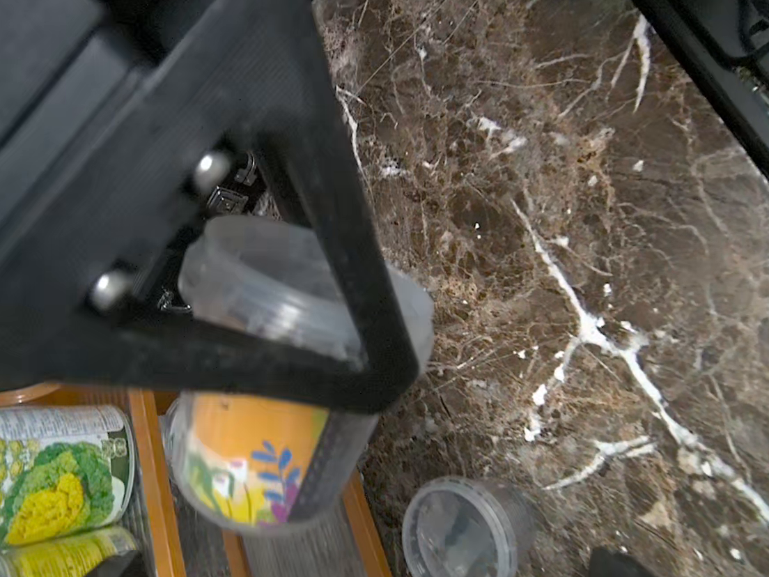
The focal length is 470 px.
Input: Does the end effector need a leftward or rightward shift to align with the can located at <41, 485>?
Output: left
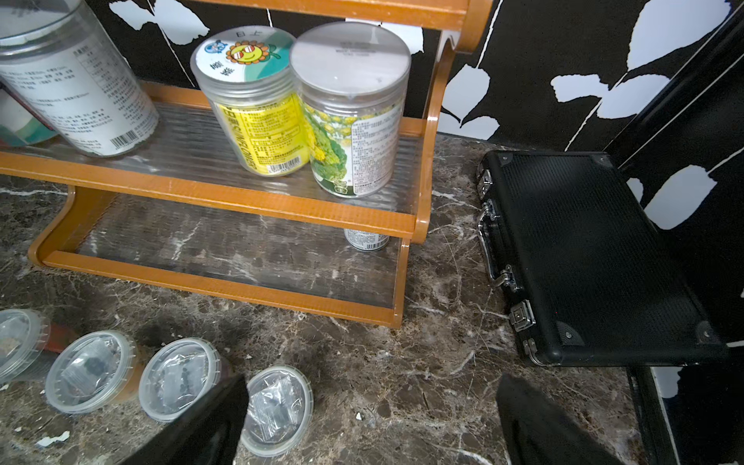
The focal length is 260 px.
Input: Does the end effector need a leftward or rightward shift to align with the white-lid jar located at <241, 60>?
Output: left
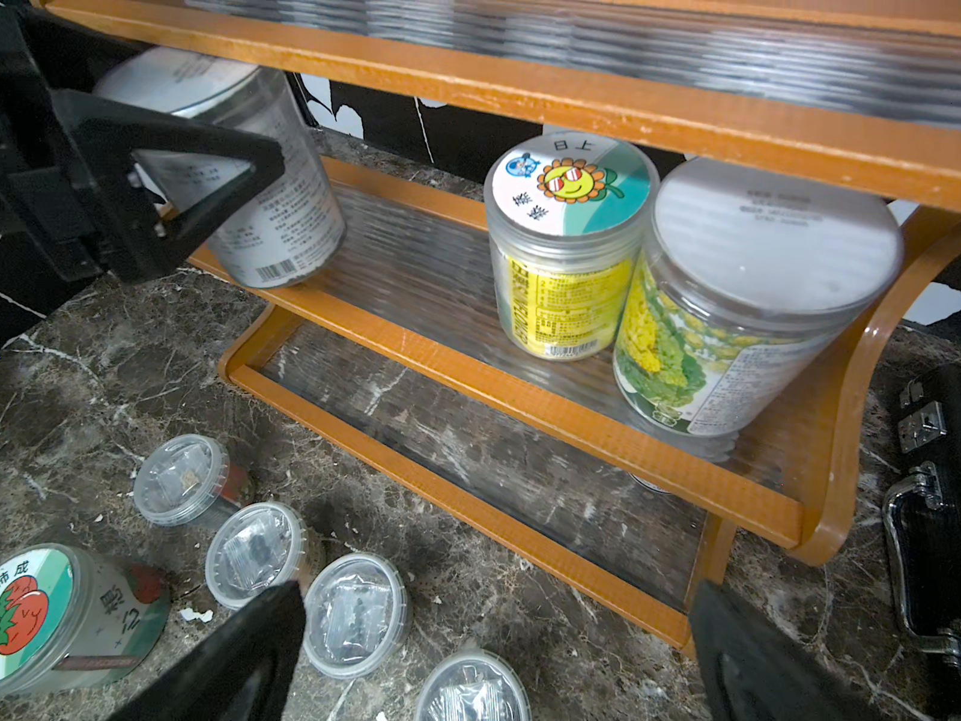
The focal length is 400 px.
Input: Does the end effector need a leftward or rightward shift to align with the white-lidded jar located at <570, 188>?
Output: right
